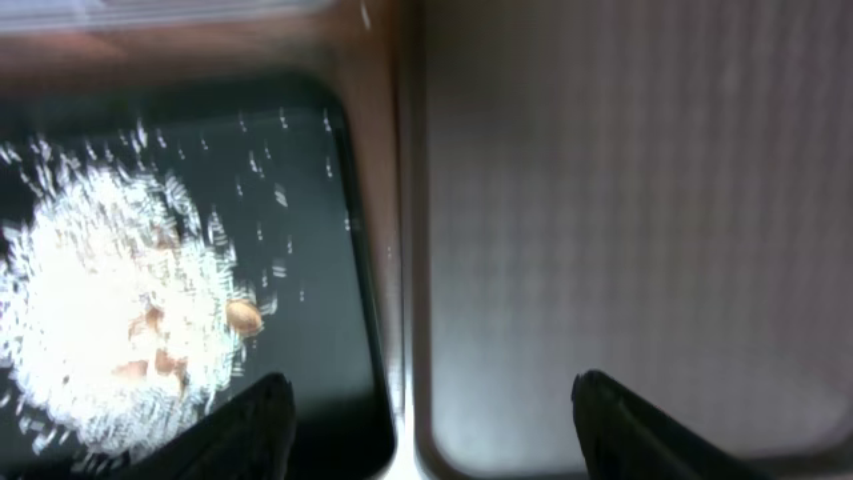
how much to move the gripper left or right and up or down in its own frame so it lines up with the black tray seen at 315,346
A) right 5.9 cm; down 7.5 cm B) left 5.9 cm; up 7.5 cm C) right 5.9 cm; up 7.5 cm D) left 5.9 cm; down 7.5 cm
D
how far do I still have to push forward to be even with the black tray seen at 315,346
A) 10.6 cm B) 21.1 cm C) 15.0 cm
A
